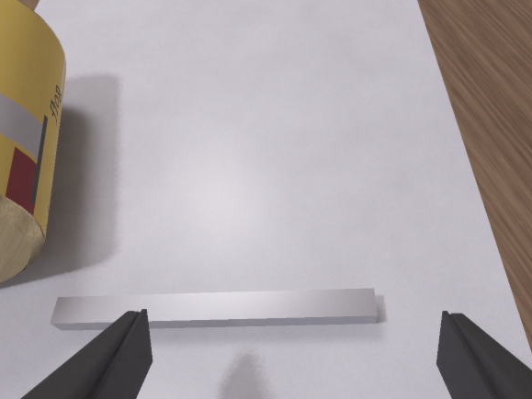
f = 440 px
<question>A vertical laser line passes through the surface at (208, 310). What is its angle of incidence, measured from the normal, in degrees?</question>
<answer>0</answer>
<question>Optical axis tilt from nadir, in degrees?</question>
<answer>34</answer>
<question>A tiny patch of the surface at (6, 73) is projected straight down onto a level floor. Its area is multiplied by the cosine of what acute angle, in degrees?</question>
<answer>58</answer>
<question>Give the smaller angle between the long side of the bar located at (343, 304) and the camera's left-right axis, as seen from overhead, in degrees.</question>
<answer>2</answer>
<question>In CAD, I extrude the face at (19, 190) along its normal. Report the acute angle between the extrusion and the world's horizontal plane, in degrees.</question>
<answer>12</answer>
